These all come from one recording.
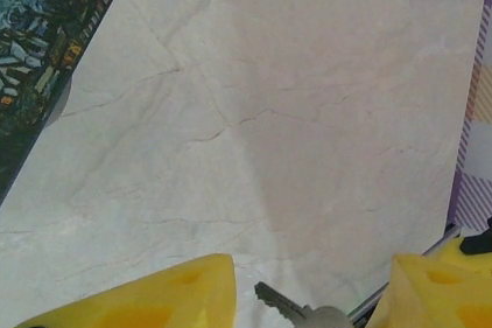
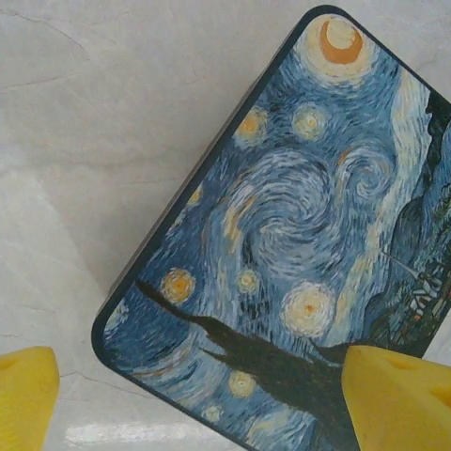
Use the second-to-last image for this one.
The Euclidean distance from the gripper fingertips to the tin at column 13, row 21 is 10.6cm.
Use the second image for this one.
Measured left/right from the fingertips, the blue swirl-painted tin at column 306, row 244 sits 4.4cm right.
